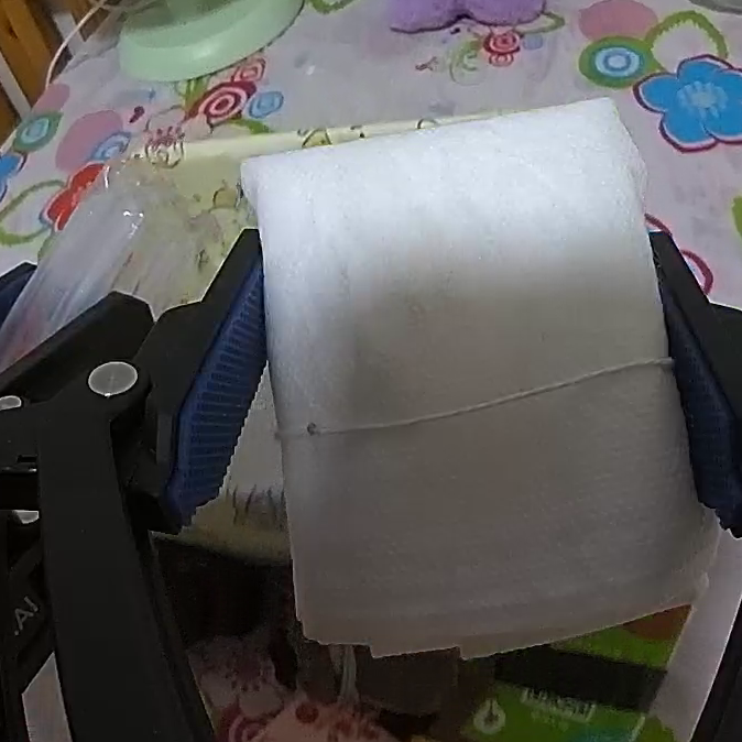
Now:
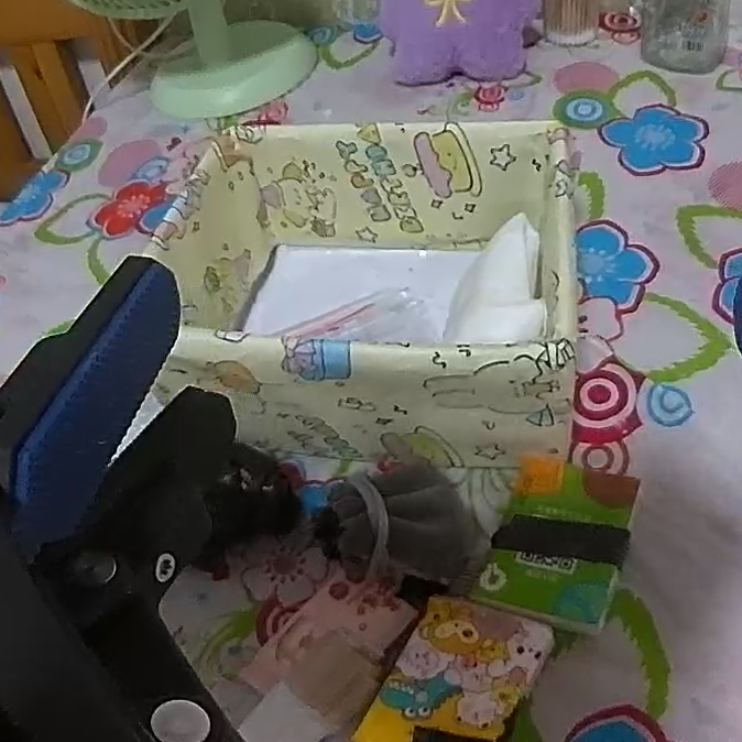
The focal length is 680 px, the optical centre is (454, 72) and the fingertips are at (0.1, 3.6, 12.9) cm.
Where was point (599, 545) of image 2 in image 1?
[627, 687]
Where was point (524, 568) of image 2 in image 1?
[529, 710]
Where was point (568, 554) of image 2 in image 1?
[586, 696]
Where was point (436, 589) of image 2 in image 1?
[420, 723]
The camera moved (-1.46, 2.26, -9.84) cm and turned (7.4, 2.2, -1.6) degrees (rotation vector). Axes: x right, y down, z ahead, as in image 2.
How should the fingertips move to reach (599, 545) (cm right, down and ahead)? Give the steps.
Match in image 1: (627, 687)
Lens distortion: too large to triangulate
Depth by eye ≈ 21.6 cm
Right of the camera ≈ 5.7 cm
Down from the camera ≈ 18.7 cm
Offset = (right, down, depth) − fingertips = (5.7, 18.7, 21.6) − (0.1, 3.6, 12.9) = (5.6, 15.1, 8.7) cm
Between the fingers? no
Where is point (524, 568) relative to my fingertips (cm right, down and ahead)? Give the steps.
Match in image 1: (529, 710)
Lens distortion: too large to triangulate
Depth by eye ≈ 21.1 cm
Right of the camera ≈ 2.7 cm
Down from the camera ≈ 19.3 cm
Offset = (right, down, depth) − fingertips = (2.7, 19.3, 21.1) − (0.1, 3.6, 12.9) = (2.6, 15.7, 8.2) cm
Between the fingers? no
